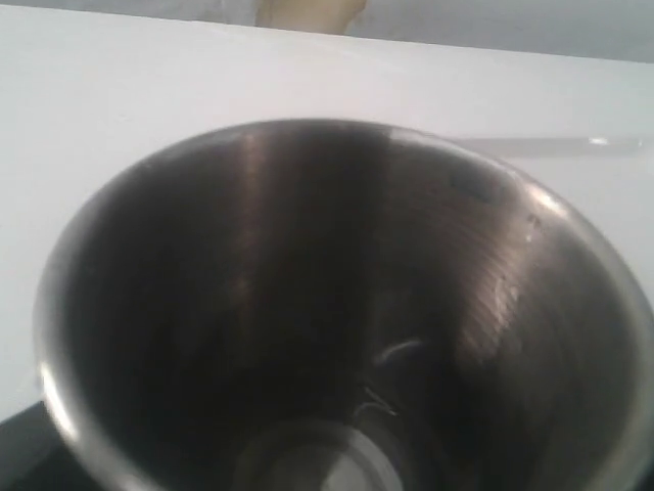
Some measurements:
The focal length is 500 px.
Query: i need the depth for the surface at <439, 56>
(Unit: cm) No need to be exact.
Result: Close to 54 cm.
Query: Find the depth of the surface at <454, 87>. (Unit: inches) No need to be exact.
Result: Approximately 19 in.
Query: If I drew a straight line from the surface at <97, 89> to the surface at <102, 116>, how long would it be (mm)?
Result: Approximately 46 mm.
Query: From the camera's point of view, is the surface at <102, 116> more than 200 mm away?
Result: Yep.
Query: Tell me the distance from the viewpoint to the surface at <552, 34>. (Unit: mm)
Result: Roughly 554 mm from the viewpoint.
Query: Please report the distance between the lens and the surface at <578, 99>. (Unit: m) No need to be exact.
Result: I'd estimate 0.48 m.
